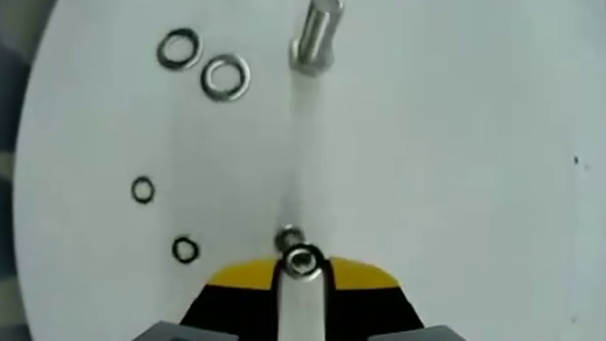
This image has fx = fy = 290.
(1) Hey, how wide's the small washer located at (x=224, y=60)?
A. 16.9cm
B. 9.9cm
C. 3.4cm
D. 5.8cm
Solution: C.
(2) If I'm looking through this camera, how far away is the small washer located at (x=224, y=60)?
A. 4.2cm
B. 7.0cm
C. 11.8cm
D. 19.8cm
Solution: D.
